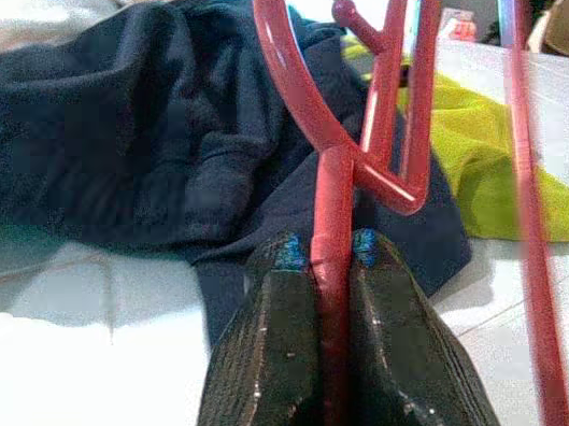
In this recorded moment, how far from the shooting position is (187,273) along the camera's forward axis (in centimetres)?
16.3

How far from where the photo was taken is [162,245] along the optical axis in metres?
0.162

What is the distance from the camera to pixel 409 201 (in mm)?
115

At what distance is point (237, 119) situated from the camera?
7.35 inches

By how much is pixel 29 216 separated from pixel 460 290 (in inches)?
7.10

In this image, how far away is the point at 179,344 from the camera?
0.454 feet

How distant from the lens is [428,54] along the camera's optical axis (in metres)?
0.137

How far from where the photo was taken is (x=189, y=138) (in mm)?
169

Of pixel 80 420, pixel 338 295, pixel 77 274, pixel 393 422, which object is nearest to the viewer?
pixel 393 422

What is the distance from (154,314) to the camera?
0.146 m

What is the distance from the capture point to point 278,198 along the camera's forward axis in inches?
6.82

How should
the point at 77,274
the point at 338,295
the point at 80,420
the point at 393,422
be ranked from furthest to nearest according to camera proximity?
the point at 77,274 → the point at 80,420 → the point at 338,295 → the point at 393,422

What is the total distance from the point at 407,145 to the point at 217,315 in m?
0.083

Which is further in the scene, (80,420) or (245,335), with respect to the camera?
(80,420)

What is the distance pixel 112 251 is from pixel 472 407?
142 millimetres

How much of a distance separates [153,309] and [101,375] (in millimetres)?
27

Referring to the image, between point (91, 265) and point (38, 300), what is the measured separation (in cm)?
2.1

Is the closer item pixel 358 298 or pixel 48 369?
pixel 358 298

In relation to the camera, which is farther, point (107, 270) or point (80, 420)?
point (107, 270)

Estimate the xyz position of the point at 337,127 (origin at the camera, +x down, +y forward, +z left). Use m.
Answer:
(-0.020, 0.102, -0.012)

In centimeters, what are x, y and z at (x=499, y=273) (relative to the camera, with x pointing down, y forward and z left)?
(3.0, 20.9, -10.5)

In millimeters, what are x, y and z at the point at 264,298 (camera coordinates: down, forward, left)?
(14, 68, 3)

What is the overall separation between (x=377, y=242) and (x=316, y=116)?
0.035 meters
